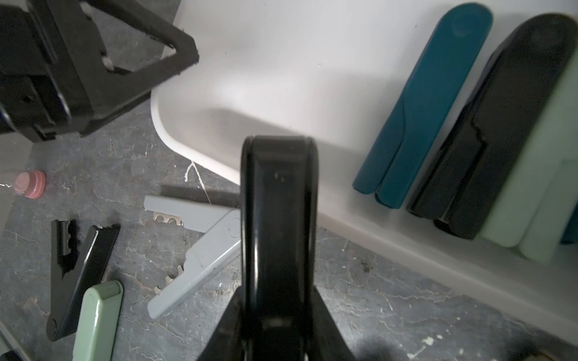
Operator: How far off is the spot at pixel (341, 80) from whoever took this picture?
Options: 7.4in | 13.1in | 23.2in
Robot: 7.4in
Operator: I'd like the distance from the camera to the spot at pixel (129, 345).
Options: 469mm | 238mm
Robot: 238mm
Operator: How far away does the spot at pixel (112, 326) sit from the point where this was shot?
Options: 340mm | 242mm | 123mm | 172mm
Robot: 242mm
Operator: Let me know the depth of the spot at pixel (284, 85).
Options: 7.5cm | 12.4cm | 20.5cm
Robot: 20.5cm
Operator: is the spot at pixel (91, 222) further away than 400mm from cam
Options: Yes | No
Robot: No
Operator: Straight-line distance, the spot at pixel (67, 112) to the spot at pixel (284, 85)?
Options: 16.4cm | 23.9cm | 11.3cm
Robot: 16.4cm
